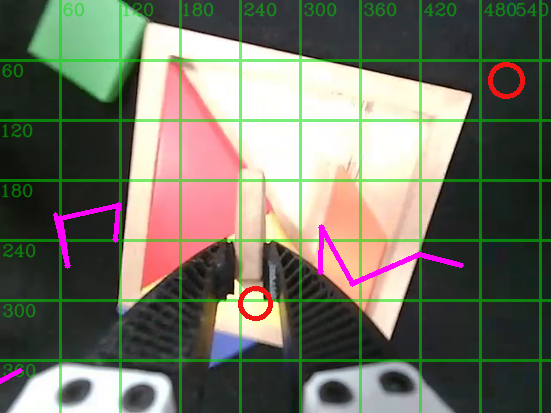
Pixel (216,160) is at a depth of 0.161 m.
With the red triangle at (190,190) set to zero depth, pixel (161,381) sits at -0.090 m.
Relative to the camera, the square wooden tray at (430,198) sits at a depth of 0.154 m.
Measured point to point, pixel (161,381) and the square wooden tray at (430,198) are 0.121 m apart.
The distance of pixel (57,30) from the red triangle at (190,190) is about 0.078 m.
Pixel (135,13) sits 0.147 m from the camera.
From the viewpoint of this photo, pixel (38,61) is 0.161 m away.
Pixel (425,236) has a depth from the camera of 0.164 m.
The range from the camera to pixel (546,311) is 0.167 m.
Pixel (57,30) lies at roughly 0.149 m from the camera.
